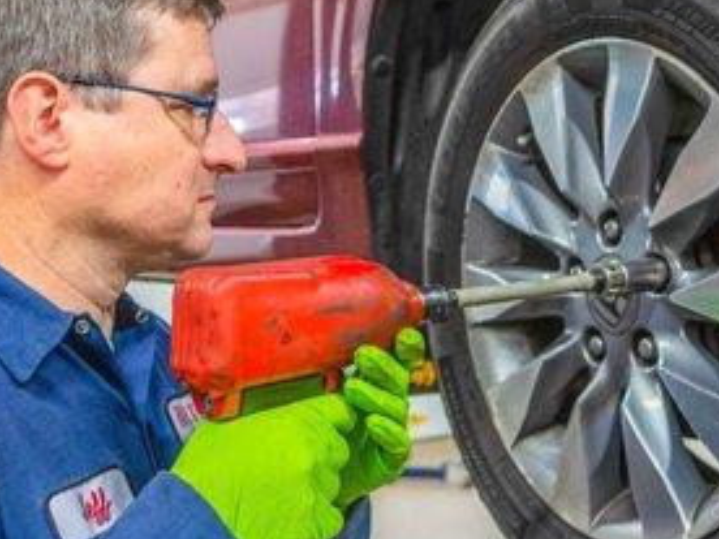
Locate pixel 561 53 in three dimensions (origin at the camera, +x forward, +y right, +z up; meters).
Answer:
(1.39, 0.23, 0.24)

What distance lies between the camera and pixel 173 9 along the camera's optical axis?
113 cm

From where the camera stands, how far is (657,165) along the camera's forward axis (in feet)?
4.35

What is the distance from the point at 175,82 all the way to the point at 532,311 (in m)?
0.57

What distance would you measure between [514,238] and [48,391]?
676 millimetres

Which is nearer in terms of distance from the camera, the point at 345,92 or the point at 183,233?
the point at 183,233

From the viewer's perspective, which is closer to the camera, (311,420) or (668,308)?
(311,420)

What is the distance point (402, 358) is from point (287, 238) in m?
0.67

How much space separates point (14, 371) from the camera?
1018 mm

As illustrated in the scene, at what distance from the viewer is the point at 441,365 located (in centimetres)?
163

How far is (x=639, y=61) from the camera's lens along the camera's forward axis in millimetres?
1311

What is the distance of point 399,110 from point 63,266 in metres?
0.74

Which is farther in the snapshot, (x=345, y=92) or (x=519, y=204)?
(x=345, y=92)

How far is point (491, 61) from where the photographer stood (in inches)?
58.7

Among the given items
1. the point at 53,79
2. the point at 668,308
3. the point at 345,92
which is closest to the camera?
the point at 53,79

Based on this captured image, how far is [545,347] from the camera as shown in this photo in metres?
1.56

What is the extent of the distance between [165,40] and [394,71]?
657 millimetres

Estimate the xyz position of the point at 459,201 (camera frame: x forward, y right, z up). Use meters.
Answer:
(1.56, 0.13, 0.08)

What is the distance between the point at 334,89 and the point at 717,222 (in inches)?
25.8

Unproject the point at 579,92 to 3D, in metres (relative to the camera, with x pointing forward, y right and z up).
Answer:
(1.40, 0.25, 0.20)

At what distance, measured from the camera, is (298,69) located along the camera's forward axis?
72.4 inches

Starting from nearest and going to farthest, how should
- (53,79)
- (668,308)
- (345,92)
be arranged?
(53,79) < (668,308) < (345,92)

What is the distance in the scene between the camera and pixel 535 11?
4.66 feet
